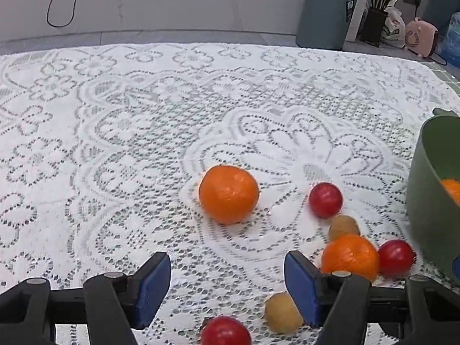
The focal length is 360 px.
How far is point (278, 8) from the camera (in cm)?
168.1
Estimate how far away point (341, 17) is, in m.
1.538
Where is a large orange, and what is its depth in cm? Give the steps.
Position in the image: (229, 193)
Endpoints: (201, 181), (254, 207)
Apparent span = √((254 - 201)² + (207 - 181)²) = 59 px
True span ≈ 4.5 cm
Distance from the camera = focal length · true span / apparent span = 360 · 4.5 / 59 = 27.5 cm
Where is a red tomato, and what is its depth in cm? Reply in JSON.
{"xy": [226, 337], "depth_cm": 19.3}
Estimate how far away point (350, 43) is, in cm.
188.7
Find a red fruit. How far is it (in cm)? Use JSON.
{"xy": [395, 255], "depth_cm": 25.4}
